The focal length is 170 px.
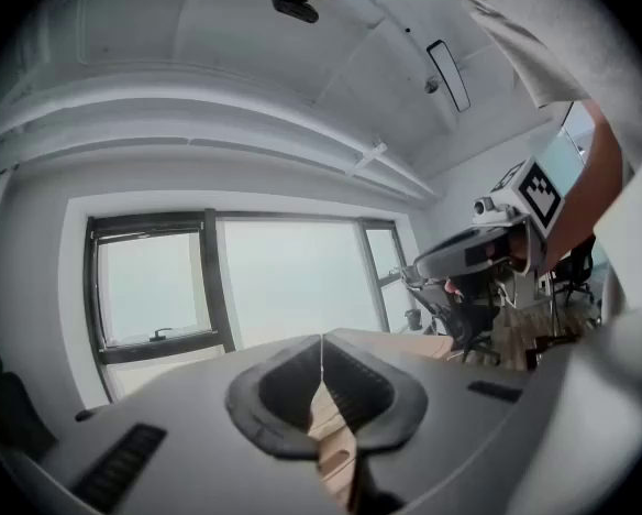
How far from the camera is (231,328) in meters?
1.054

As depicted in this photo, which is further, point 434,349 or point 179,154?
point 179,154

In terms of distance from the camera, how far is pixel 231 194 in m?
0.947

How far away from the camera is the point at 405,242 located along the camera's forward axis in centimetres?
252.6

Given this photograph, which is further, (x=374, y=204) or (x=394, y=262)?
(x=394, y=262)

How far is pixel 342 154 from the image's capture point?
118.4 cm

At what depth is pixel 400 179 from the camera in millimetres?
1787

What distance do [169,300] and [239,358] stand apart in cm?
126.2

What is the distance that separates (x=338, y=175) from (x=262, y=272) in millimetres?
1121

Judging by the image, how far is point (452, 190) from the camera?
257.1 cm

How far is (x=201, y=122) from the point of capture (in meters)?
0.571

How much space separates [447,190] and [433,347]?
3321mm

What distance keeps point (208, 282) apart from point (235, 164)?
32.11 inches

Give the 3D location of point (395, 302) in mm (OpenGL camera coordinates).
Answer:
(1036, -626, -2175)

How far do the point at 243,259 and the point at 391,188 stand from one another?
6.373 ft

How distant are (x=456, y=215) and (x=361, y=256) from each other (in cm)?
228.2

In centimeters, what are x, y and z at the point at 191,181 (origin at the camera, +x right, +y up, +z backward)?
(-76.5, 45.2, -78.2)

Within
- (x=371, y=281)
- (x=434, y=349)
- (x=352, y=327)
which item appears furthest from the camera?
(x=371, y=281)

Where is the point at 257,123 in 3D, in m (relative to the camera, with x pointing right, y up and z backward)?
(-0.354, 0.750, -0.745)

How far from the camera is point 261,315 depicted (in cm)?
119.8

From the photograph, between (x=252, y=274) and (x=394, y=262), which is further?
(x=394, y=262)

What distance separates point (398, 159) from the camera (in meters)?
1.460

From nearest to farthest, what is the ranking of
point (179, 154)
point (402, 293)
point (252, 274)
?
point (179, 154) < point (252, 274) < point (402, 293)
